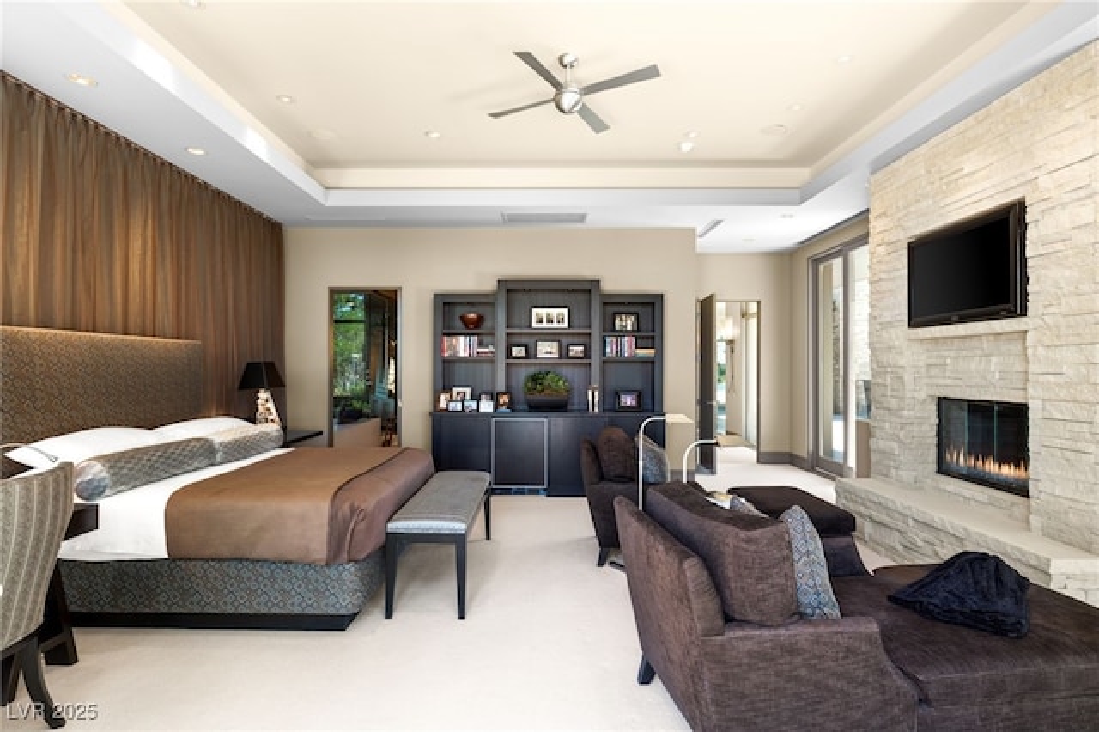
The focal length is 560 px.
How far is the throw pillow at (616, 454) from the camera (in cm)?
393.9
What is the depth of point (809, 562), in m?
1.872
